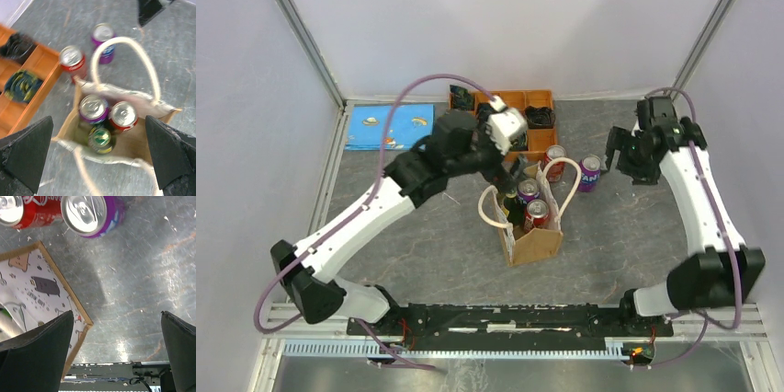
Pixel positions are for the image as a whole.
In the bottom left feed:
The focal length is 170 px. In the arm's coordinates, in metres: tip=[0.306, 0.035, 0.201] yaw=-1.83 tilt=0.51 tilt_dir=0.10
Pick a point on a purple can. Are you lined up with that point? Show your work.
Purple can: pixel (89, 213)
Going straight down, the gripper lands at: (136, 267)
Gap right in the picture ~ -0.046 m
Gap up in the picture ~ 0.088 m
Picture right, in the arm's axes = (cos(yaw), sin(yaw)) = (cos(-1.83), sin(-1.83)) = (-0.256, -0.967)
Picture up, in the arm's axes = (-sin(yaw), cos(yaw)) = (0.967, -0.256)
Move = gap right * picture right + gap up * picture up = -0.046 * (-0.256, -0.967) + 0.088 * (0.967, -0.256) = (0.097, 0.022) m
Target = tip + move = (0.306, 0.035) + (0.097, 0.022) = (0.403, 0.057) m
Distance to move = sqrt(0.097**2 + 0.022**2) = 0.099 m
Lined up (within 0.02 m)? 0.099 >= 0.02, so no
